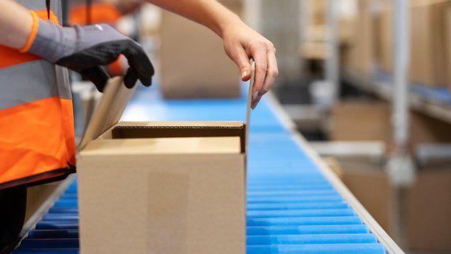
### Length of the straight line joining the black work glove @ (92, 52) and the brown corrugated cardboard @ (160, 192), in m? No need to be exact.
0.2 m.

